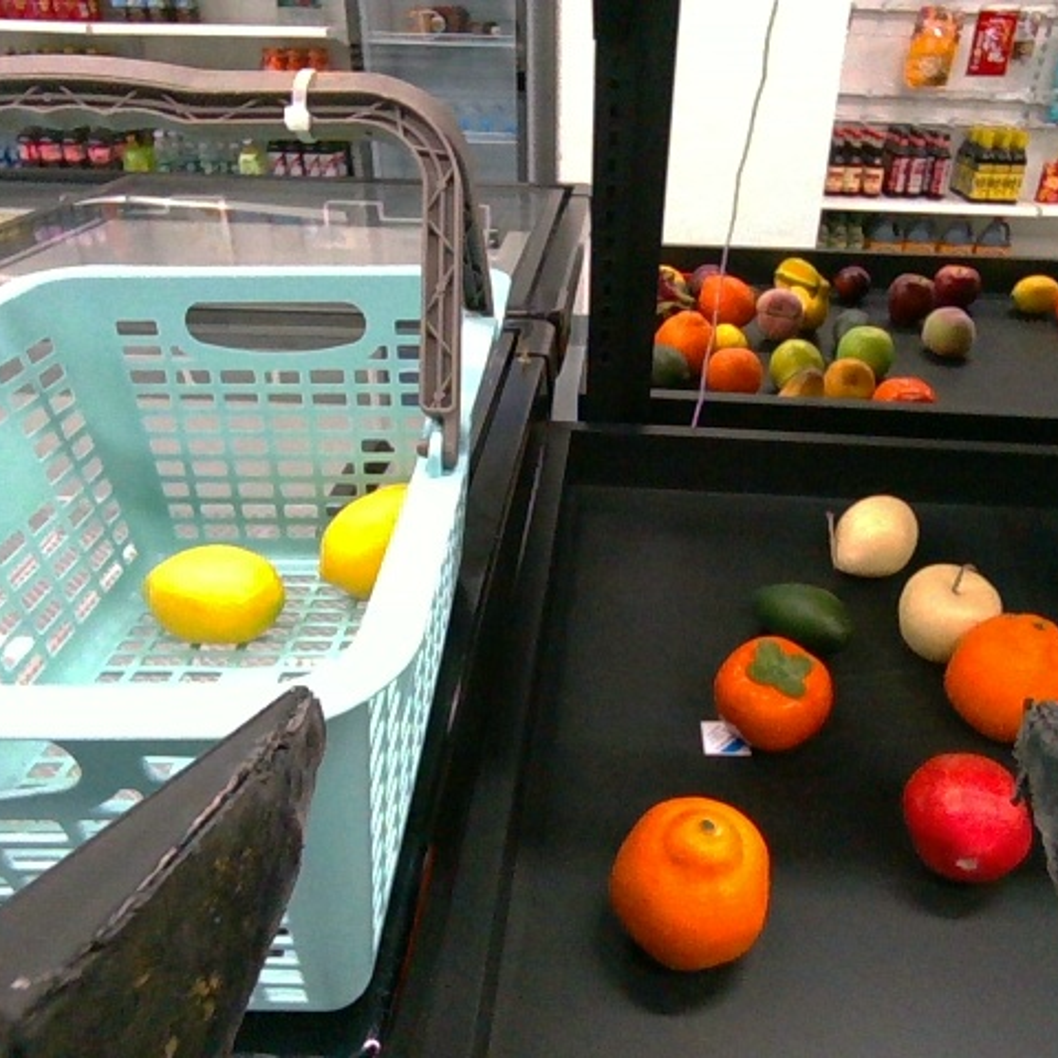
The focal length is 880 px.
<question>With an aperture of 20 cm, is the gripper wide enough for the lemon at [219, 594]?</question>
<answer>yes</answer>
<question>is the orange at [688, 887] too wide for a gripper opening of 5.7 cm?</question>
<answer>yes</answer>
<question>To bring the teal basket at [80, 435] to the orange at [688, 887], is the motion to the right or to the left in the image?</question>
<answer>right</answer>
<question>On the image's horizontal axis, does the orange at [688, 887] fall left or right of the lemon at [219, 594]?</question>
<answer>right</answer>
<question>The teal basket at [80, 435] is the goal: which vertical direction on screen gets the lemon at [219, 594] there?</question>
<answer>up</answer>
<question>Relative to where the lemon at [219, 594] is in the frame, is the orange at [688, 887] up or down?</question>
<answer>down</answer>
